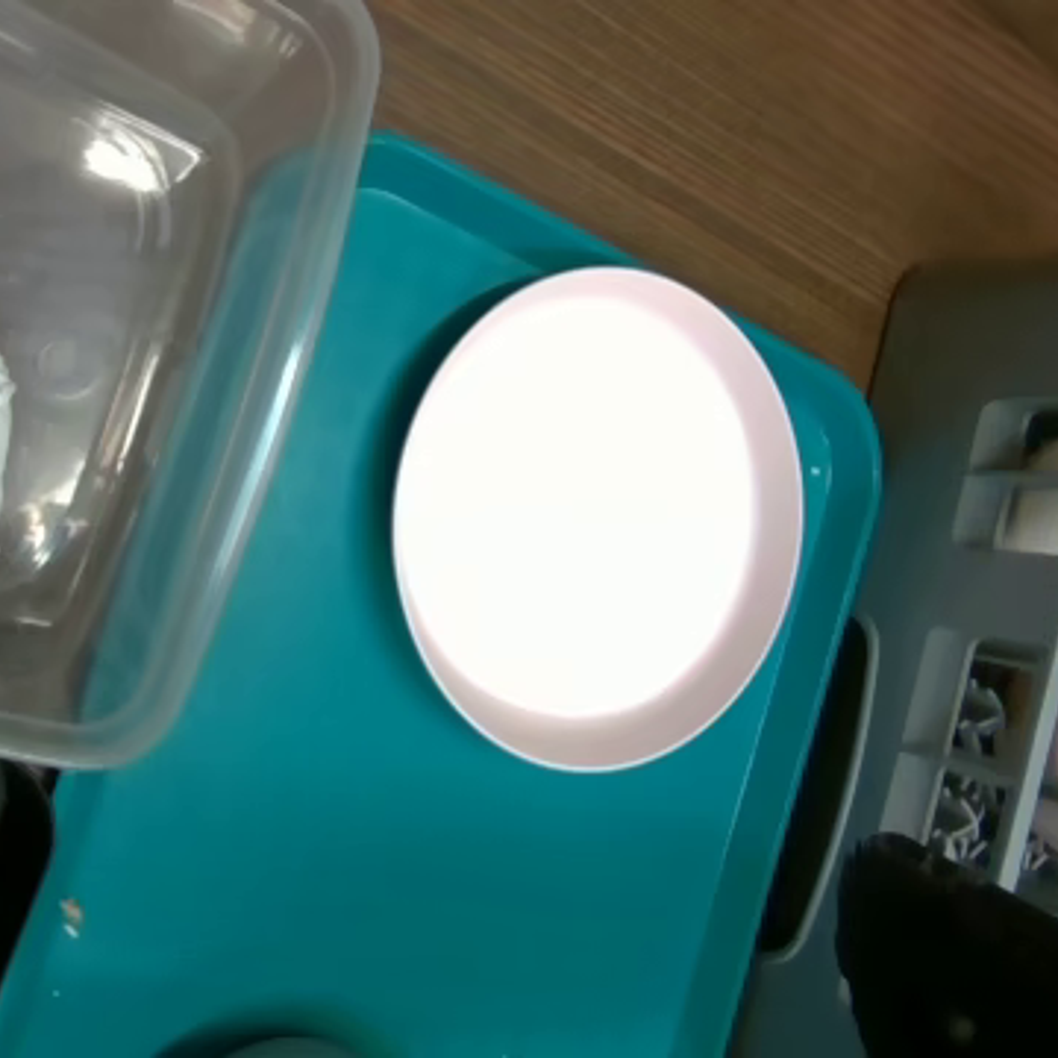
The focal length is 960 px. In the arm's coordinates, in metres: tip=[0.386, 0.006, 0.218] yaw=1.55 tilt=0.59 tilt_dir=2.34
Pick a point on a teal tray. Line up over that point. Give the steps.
Teal tray: at (357, 883)
Where the gripper would land: (139, 654)
Gap right in the image: about 0.096 m
Gap up in the image: about -0.108 m
Image right, in the arm's axes = (cos(yaw), sin(yaw)) = (cos(1.55), sin(1.55)) = (0.021, 1.000)
Image up, in the arm's axes = (-sin(yaw), cos(yaw)) = (-1.000, 0.021)
Move = gap right * image right + gap up * image up = 0.096 * (0.021, 1.000) + (-0.108) * (-1.000, 0.021) = (0.110, 0.094) m
Goal = tip + move = (0.386, 0.006) + (0.110, 0.094) = (0.496, 0.100) m
Length of the move = sqrt(0.110^2 + 0.094^2) = 0.145 m
Lined up before moving (within 0.02 m)? 0.145 >= 0.02, so no
